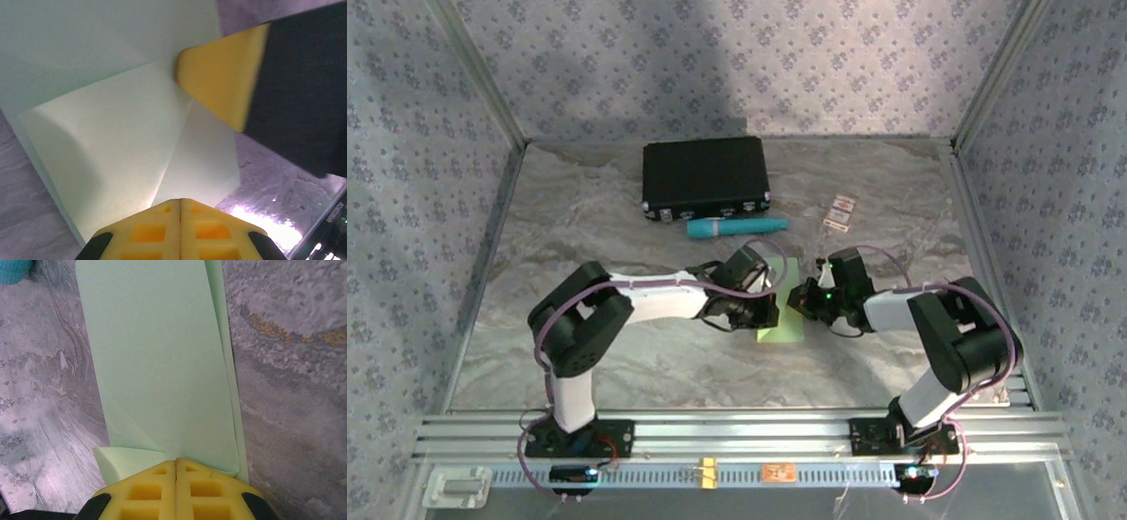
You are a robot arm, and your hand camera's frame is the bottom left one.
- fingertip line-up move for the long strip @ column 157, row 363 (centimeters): 1 left, 4 up
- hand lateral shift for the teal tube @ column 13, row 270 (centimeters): 16 left
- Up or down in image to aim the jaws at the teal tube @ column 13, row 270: up
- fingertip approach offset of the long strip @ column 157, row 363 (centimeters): 2
